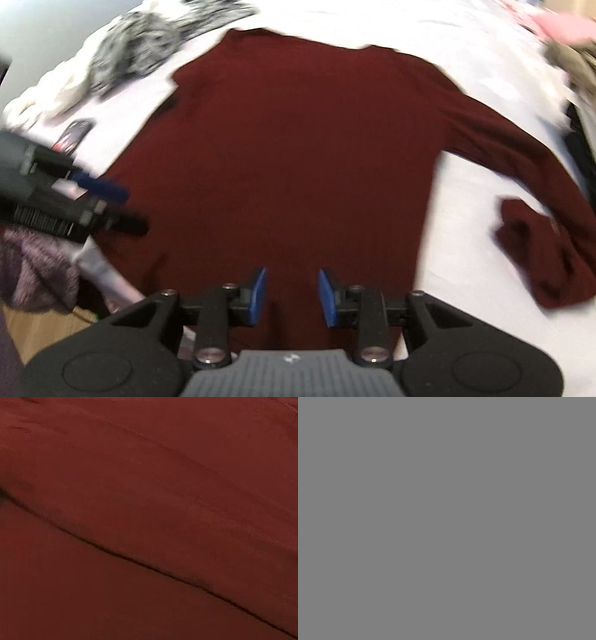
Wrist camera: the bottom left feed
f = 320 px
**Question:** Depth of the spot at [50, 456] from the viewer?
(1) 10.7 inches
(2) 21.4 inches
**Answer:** (1)

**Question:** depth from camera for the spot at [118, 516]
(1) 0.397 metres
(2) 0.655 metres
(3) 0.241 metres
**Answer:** (3)

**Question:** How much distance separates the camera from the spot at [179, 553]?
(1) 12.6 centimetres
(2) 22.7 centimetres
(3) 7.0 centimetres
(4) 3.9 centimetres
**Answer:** (2)

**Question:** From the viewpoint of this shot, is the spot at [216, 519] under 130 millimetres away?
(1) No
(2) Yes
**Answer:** (1)

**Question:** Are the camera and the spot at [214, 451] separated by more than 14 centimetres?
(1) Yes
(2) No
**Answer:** (1)

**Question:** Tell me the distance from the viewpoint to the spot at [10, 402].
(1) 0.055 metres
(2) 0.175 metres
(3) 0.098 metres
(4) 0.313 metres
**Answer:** (4)

